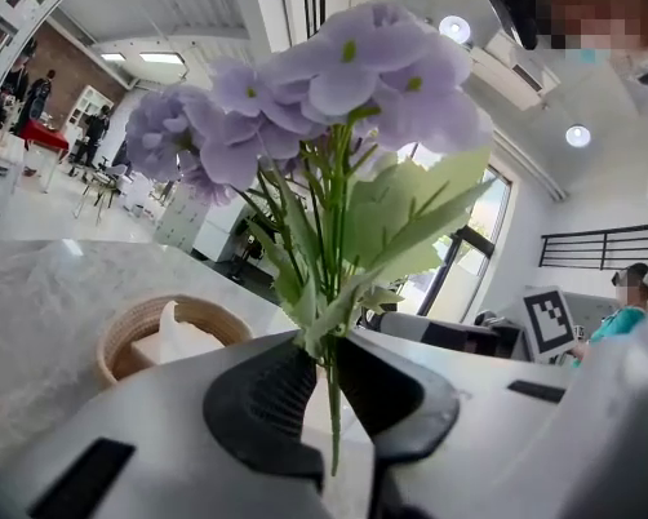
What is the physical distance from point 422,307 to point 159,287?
13.573 feet

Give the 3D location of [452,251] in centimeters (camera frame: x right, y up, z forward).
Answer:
(262.9, 11.8, 358.4)

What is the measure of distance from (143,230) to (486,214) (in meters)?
7.046

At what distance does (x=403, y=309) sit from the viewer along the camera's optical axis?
369.6cm

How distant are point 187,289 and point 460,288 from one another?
451.4 centimetres

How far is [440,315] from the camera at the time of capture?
364.1 centimetres

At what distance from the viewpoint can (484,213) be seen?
11.807 feet

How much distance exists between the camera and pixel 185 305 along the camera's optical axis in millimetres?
260

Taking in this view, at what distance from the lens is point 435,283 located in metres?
3.634

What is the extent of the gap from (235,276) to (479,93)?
233.04 inches

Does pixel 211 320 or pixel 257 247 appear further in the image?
pixel 257 247

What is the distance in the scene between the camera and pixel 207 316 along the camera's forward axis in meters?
0.287

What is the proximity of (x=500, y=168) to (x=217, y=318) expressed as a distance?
5.772 metres

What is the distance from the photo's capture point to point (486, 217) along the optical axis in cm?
360.5

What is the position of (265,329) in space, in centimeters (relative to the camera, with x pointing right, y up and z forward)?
(-14.9, -18.2, 48.2)

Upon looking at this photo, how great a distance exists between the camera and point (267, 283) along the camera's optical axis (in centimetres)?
305.7

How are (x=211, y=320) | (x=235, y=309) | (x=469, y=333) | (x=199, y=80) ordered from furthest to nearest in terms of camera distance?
(x=199, y=80) > (x=235, y=309) > (x=211, y=320) > (x=469, y=333)

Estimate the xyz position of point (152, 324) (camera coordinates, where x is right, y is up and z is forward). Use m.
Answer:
(-0.226, -0.094, 0.209)

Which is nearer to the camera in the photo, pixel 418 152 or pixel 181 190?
pixel 181 190

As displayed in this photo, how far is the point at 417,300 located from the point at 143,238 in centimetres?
515.6

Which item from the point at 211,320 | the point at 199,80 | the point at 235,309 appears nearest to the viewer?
the point at 211,320

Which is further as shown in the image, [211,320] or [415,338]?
[211,320]

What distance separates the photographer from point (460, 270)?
359.2cm
